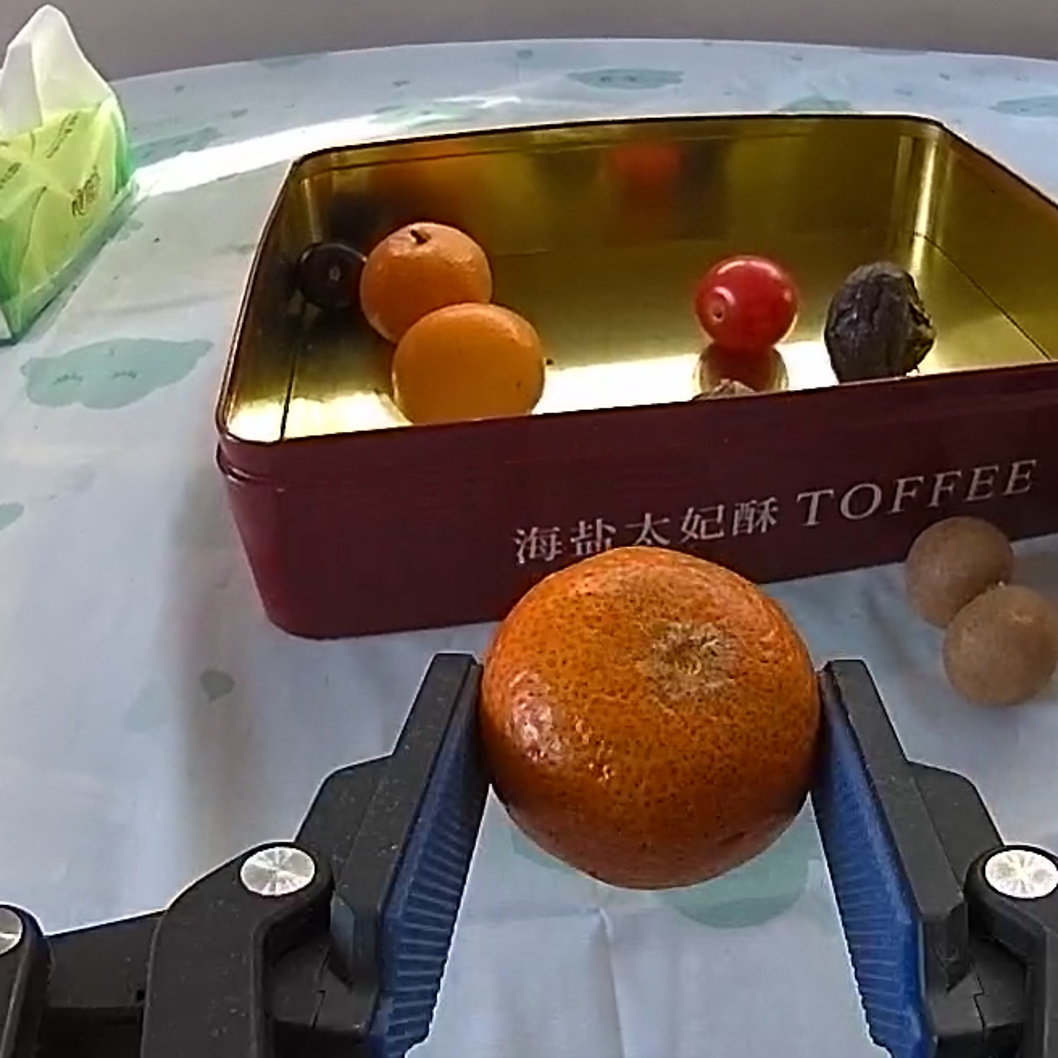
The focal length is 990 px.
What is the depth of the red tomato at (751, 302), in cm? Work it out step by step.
Real size: about 3.0 cm
Opposite edges: (695, 312), (795, 295)
Apparent size = sqrt((795 - 695)^2 + (312 - 295)^2) = 101 px
Distance = focal length * real size / apparent size = 990 * 3.0 / 101 = 29.4 cm
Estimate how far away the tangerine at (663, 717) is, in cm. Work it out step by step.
Real size: about 3.8 cm
Opposite edges: (479, 717), (818, 717)
Apparent size = 818 - 479 = 339 px
Distance = focal length * real size / apparent size = 990 * 3.8 / 339 = 11.1 cm
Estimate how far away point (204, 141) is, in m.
0.481
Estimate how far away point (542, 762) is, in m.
0.101
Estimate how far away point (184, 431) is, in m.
0.267
